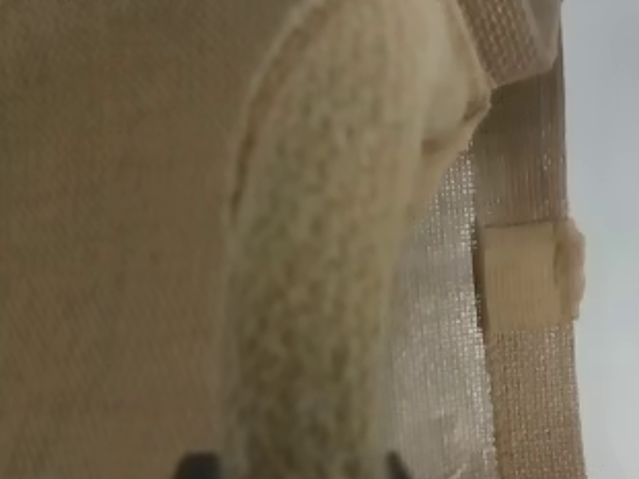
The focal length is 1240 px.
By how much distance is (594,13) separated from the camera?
0.562 meters

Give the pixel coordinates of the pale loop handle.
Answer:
[335, 253]

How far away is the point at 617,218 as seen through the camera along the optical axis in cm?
54.4

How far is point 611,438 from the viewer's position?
52.0 cm

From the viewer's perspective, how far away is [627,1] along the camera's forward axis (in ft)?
1.867

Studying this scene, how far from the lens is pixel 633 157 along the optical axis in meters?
0.553

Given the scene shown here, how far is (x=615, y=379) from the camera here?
1.728ft
